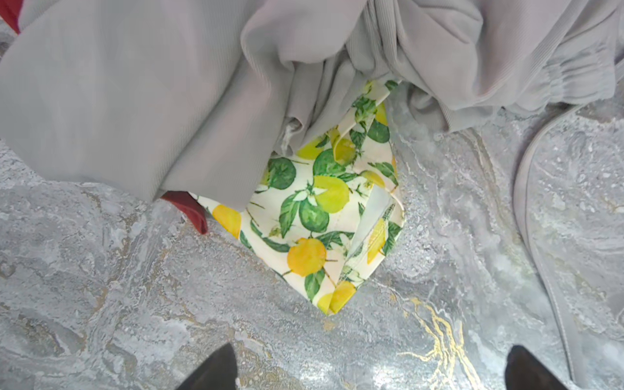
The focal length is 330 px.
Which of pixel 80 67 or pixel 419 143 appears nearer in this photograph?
pixel 80 67

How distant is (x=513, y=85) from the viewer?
5.98 inches

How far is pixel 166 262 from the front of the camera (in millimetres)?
254

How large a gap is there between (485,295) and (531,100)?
0.119 m

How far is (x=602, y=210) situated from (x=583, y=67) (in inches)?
3.49

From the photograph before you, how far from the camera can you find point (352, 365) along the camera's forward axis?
0.740 feet

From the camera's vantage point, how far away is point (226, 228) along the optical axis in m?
0.221

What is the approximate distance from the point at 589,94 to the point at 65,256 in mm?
358

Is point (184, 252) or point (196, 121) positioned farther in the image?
point (184, 252)

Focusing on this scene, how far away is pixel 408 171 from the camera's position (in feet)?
0.695

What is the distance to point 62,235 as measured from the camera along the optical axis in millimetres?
272

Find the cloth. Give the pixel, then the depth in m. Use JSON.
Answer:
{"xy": [311, 214], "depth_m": 0.218}

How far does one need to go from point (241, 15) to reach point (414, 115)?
119 millimetres

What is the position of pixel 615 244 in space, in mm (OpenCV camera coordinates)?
(194, 30, 181)

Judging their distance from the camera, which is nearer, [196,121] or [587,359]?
[196,121]

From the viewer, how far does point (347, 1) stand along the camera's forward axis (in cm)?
12.2

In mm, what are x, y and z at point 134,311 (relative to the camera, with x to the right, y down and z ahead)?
(-120, 75, 261)

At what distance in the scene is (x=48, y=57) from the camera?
0.574 ft
